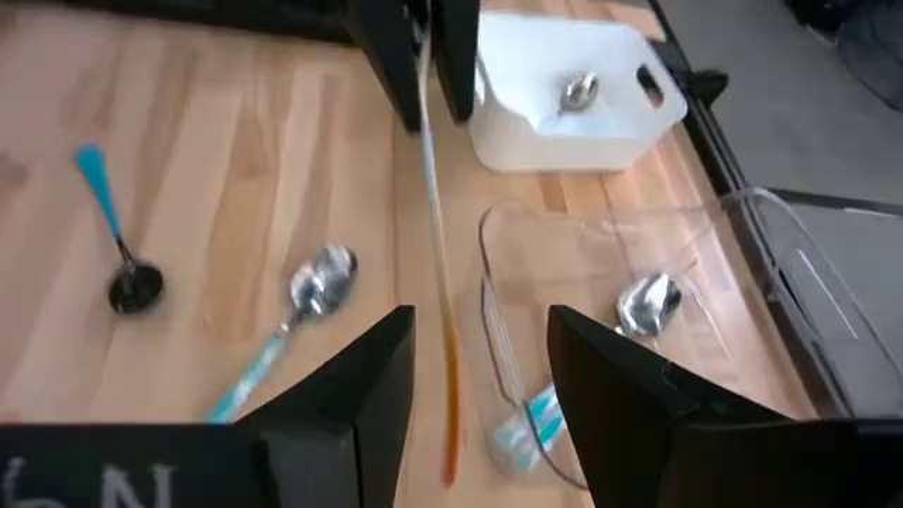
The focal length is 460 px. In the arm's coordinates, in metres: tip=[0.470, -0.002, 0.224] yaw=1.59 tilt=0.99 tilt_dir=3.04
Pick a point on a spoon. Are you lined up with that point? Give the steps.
Spoon: at (320, 284)
Where the gripper would land if lowered vertically: (403, 479)
Offset right in the image: about -0.070 m
Offset up in the image: about 0.123 m
Image right, in the arm's axes = (cos(yaw), sin(yaw)) = (cos(1.59), sin(1.59)) = (-0.019, 1.000)
Image up, in the arm's axes = (-sin(yaw), cos(yaw)) = (-1.000, -0.019)
Move = offset right * image right + offset up * image up = -0.070 * (-0.019, 1.000) + 0.123 * (-1.000, -0.019) = (-0.122, -0.072) m
New position = tip + move = (0.470, -0.002) + (-0.122, -0.072) = (0.348, -0.074) m
Distance to move = sqrt((-0.122)^2 + (-0.072)^2) = 0.142 m
Lined up (within 0.02 m)? 0.142 >= 0.02, so no
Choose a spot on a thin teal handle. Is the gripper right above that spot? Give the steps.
Thin teal handle: at (89, 154)
Where the gripper would land if lowered vertically: (403, 479)
Offset right in the image: about -0.267 m
Offset up in the image: about 0.222 m
Image right, in the arm's axes = (cos(yaw), sin(yaw)) = (cos(1.59), sin(1.59)) = (-0.019, 1.000)
Image up, in the arm's axes = (-sin(yaw), cos(yaw)) = (-1.000, -0.019)
Move = offset right * image right + offset up * image up = -0.267 * (-0.019, 1.000) + 0.222 * (-1.000, -0.019) = (-0.217, -0.271) m
New position = tip + move = (0.470, -0.002) + (-0.217, -0.271) = (0.253, -0.273) m
Distance to move = sqrt((-0.217)^2 + (-0.271)^2) = 0.347 m
Lined up (within 0.02 m)? 0.347 >= 0.02, so no
